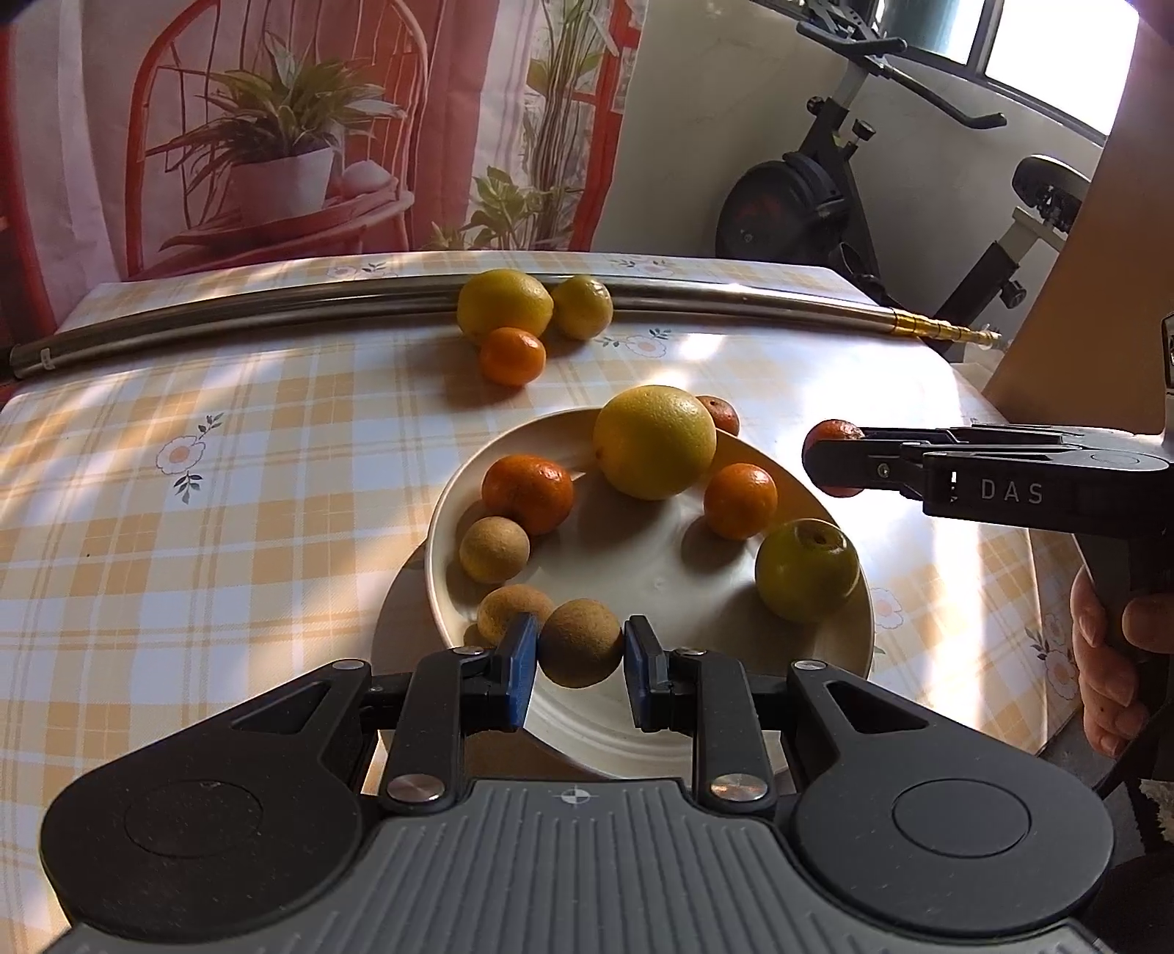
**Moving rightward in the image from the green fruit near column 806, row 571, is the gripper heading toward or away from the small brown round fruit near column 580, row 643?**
Away from.

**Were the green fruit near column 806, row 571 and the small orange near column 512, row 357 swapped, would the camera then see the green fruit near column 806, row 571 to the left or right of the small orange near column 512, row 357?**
Left.

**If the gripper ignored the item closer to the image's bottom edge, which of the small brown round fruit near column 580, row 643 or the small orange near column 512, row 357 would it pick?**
The small orange.

